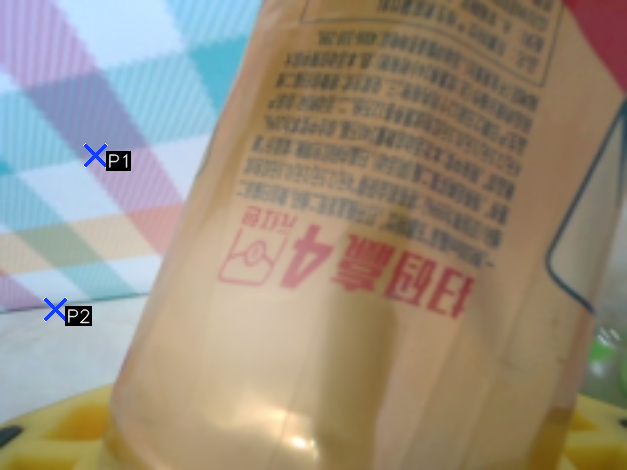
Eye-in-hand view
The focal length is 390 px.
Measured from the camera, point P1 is 43 centimetres away.
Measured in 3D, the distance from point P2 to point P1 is 36 centimetres.
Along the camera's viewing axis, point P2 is 64 centimetres out.
